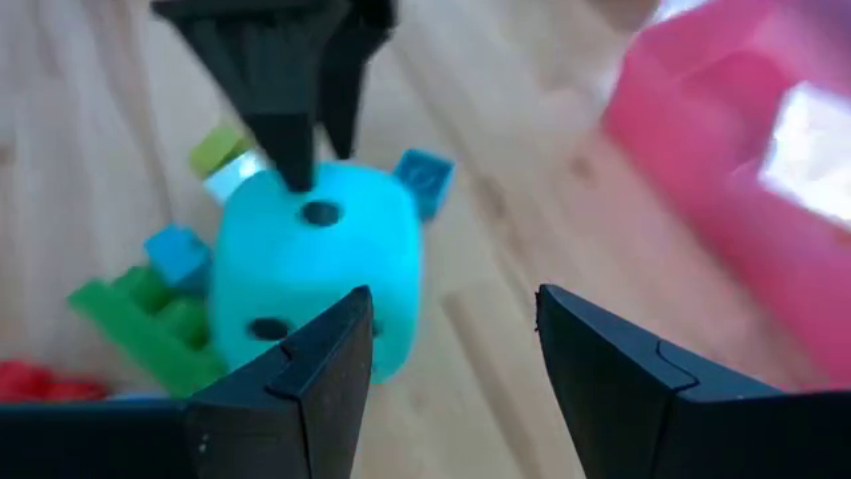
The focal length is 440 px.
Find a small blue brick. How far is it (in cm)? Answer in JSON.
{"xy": [423, 170], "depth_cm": 26.5}
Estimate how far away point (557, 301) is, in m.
0.094
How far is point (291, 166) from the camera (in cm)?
17.2
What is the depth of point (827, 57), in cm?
31.7
